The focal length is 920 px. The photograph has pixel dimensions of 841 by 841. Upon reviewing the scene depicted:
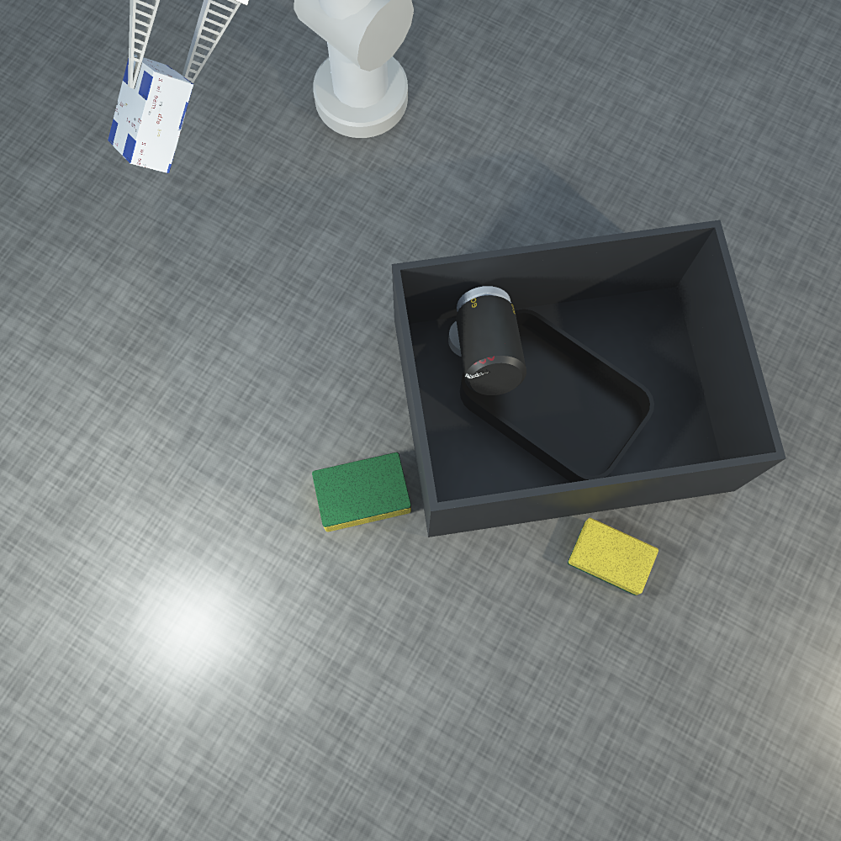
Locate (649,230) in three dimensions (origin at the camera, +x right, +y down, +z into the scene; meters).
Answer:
(0.275, -0.227, 1.098)

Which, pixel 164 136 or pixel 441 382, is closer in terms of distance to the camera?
pixel 164 136

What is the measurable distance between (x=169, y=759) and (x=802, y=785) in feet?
2.453

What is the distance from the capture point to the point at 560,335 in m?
1.197

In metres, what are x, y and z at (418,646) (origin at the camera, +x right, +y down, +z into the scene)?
(-0.003, 0.277, 1.122)

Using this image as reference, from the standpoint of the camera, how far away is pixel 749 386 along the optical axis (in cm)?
106.6

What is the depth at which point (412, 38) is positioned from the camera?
1.378 meters

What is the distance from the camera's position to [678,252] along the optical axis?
1154mm

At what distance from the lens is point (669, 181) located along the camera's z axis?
4.302ft

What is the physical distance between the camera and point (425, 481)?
3.374 ft

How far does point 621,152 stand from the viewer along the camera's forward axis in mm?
1324

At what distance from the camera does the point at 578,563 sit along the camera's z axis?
1.126m

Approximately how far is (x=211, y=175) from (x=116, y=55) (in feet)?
0.837

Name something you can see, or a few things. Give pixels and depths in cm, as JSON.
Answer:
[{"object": "box", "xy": [150, 115], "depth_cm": 95.4}, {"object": "jar", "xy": [489, 341], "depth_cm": 107.0}]

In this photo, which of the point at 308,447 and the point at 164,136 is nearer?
the point at 164,136

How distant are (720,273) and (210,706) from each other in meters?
0.804

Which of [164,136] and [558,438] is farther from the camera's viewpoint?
[558,438]

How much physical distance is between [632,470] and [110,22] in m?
1.016
